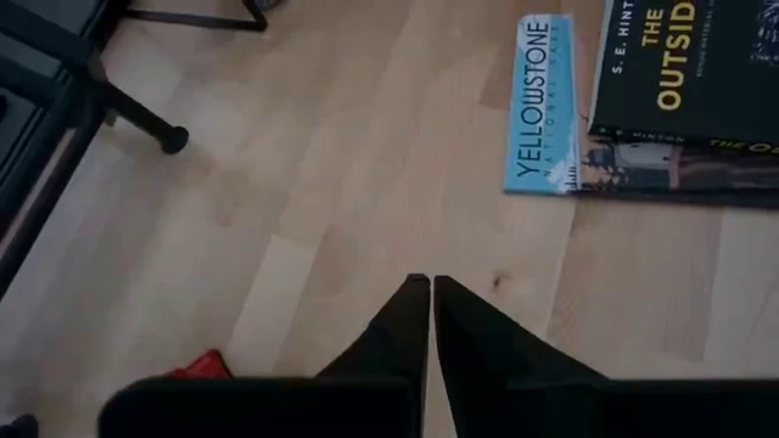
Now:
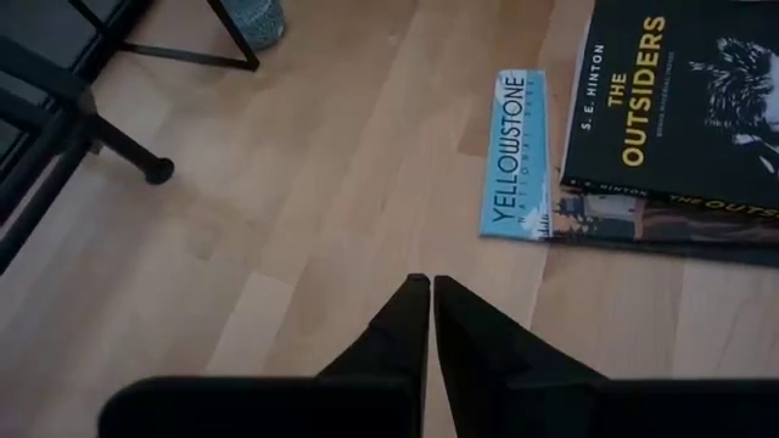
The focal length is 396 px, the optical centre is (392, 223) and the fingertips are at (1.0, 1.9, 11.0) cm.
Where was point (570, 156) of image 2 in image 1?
[599, 103]
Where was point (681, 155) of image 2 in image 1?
[723, 95]
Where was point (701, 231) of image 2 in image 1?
[743, 177]
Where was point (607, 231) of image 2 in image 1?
[640, 182]
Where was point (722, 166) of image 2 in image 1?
[770, 105]
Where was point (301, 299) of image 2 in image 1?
[322, 265]
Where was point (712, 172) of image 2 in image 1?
[758, 112]
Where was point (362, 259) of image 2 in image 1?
[382, 222]
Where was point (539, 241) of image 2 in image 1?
[567, 195]
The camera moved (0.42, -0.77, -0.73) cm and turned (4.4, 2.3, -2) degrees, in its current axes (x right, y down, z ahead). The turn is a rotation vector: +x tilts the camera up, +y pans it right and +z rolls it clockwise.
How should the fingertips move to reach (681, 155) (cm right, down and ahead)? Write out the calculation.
Same point in image 1: (723, 95)
Lens distortion: small, but the parallax is too slight for a reliable depth
Depth ≈ 26.9 cm
Right of the camera ≈ 19.9 cm
Down from the camera ≈ -4.7 cm
Offset = (right, down, depth) - fingertips = (19.9, -4.7, 26.9) - (1.0, 1.9, 11.0) = (18.9, -6.6, 15.9) cm
Between the fingers? no
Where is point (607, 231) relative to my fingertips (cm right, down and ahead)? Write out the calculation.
Same point in image 1: (640, 182)
Lens distortion: small, but the parallax is too slight for a reliable depth
Depth ≈ 27.7 cm
Right of the camera ≈ 15.2 cm
Down from the camera ≈ 0.6 cm
Offset = (right, down, depth) - fingertips = (15.2, 0.6, 27.7) - (1.0, 1.9, 11.0) = (14.2, -1.3, 16.7) cm
Between the fingers? no
